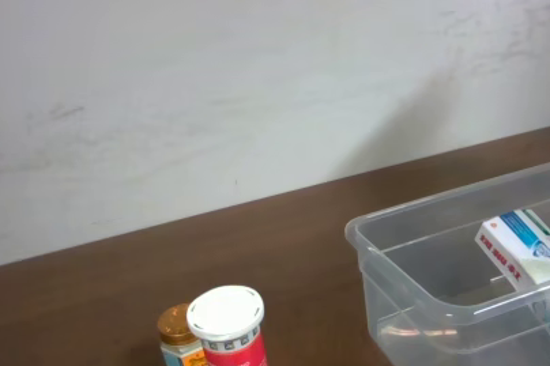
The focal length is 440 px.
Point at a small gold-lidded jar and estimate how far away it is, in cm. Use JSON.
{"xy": [181, 346], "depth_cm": 33.1}
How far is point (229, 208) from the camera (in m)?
0.641
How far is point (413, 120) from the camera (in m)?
0.679
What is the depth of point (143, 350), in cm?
39.3
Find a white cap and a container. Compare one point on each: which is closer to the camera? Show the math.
White cap: pixel (226, 310), depth ≈ 18.4 cm
Container: pixel (460, 334), depth ≈ 24.4 cm
Comparison: 18.4 < 24.4
Closer: white cap
